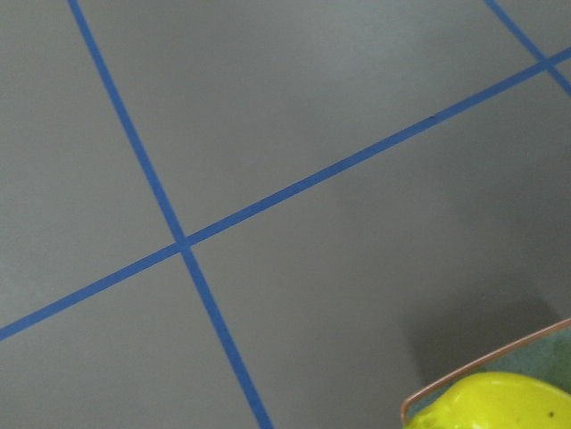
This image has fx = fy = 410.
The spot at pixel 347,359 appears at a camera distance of 34.0 centimeters.
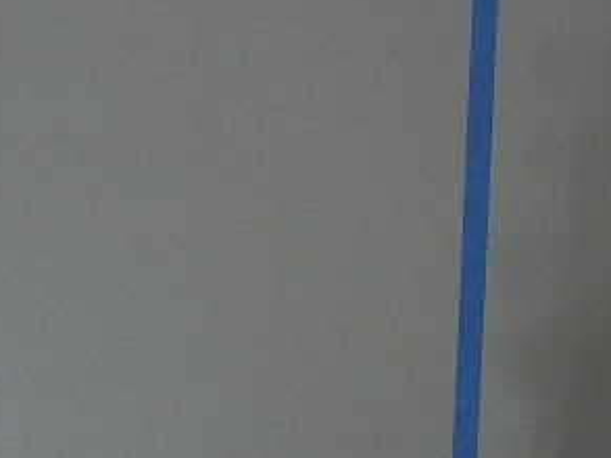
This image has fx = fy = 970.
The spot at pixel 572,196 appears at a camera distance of 37.8 centimeters.
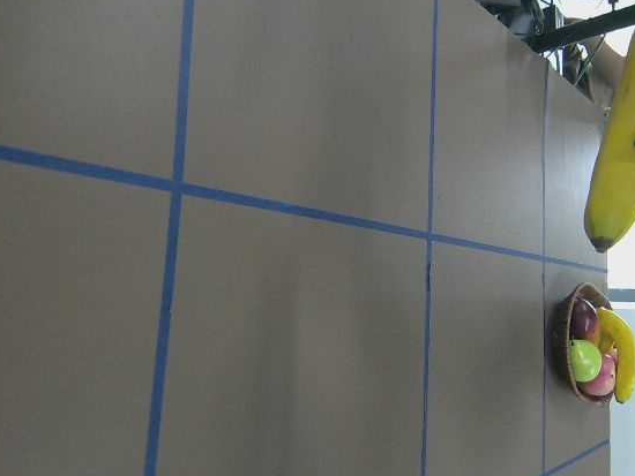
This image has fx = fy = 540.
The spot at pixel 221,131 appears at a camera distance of 48.3 centimeters.
